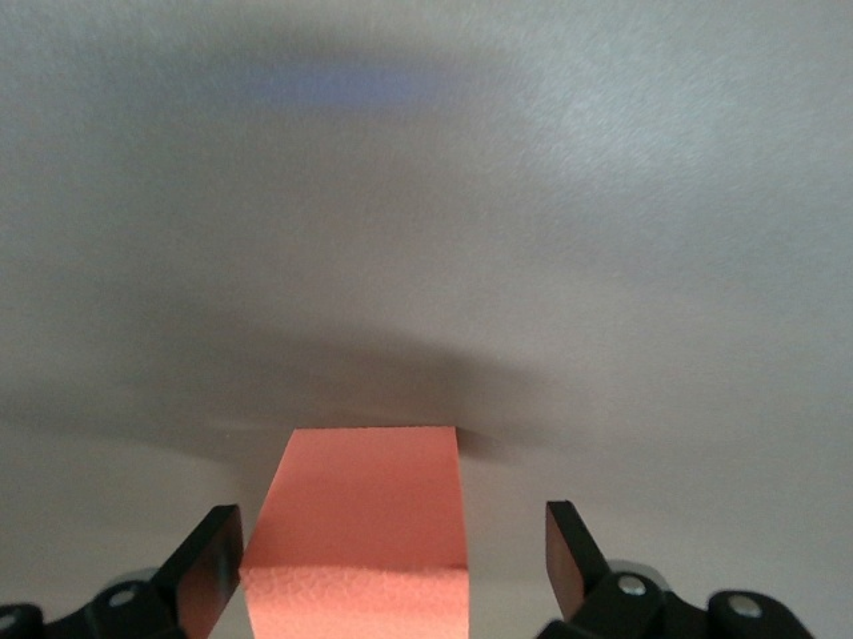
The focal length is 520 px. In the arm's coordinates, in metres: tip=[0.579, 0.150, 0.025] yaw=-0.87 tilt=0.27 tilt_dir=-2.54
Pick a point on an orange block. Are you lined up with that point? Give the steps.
Orange block: pixel (356, 555)
Spot straight below the gripper: (395, 509)
Offset right in the picture ≈ -0.008 m
Offset up in the picture ≈ 0.009 m, ignoring height (the point only appears below the landing spot because of the viewpoint)
Picture right, in the arm's axes = (cos(yaw), sin(yaw)) = (cos(-0.87), sin(-0.87)) = (0.645, -0.764)
Picture up, in the arm's axes = (-sin(yaw), cos(yaw)) = (0.764, 0.645)
Move = offset right × picture right + offset up × picture up = -0.008 × (0.645, -0.764) + 0.009 × (0.764, 0.645) = (0.002, 0.012) m
Target = tip + move = (0.579, 0.150) + (0.002, 0.012) = (0.581, 0.162) m
Distance to move = √(0.002² + 0.012²) = 0.012 m
Lined up (within 0.02 m)? 0.012 < 0.02, so yes
